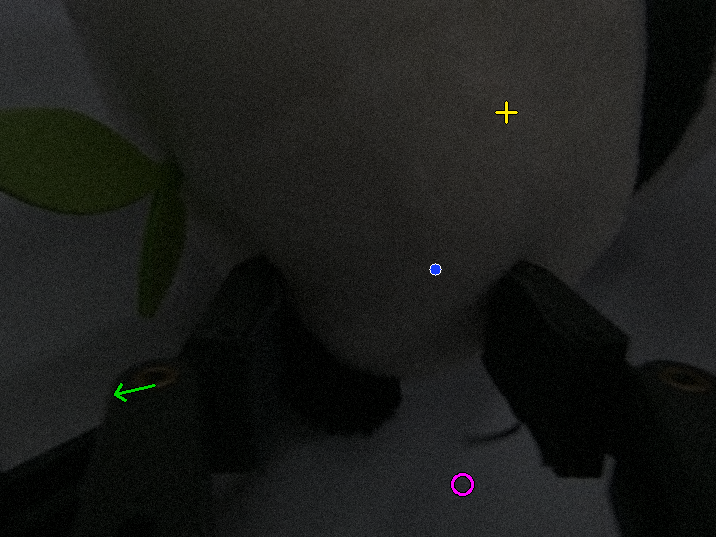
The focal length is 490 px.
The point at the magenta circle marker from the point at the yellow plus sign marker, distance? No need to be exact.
Roughly 10 cm

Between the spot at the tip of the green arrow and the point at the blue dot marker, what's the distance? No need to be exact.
Roughly 6 cm

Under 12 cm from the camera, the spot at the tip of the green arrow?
Yes

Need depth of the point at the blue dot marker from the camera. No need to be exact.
Roughly 9 cm

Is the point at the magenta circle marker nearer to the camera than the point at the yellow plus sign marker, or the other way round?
The point at the yellow plus sign marker

